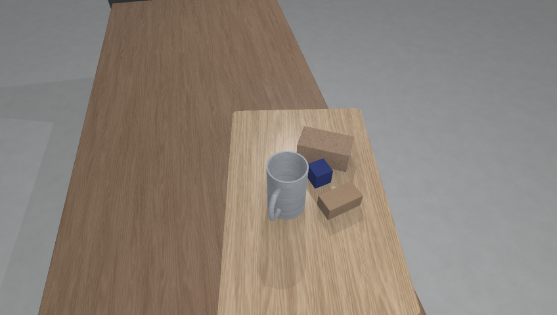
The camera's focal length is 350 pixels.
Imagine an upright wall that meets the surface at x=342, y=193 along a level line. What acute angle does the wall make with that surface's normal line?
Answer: 0°
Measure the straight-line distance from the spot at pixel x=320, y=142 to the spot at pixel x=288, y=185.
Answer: 7 in
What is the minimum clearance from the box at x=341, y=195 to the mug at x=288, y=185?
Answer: 1 in
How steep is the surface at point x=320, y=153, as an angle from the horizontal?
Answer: 90°
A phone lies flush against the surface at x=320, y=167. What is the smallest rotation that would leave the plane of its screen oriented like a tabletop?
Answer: 0°
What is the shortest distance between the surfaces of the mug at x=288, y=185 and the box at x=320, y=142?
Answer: 3 in
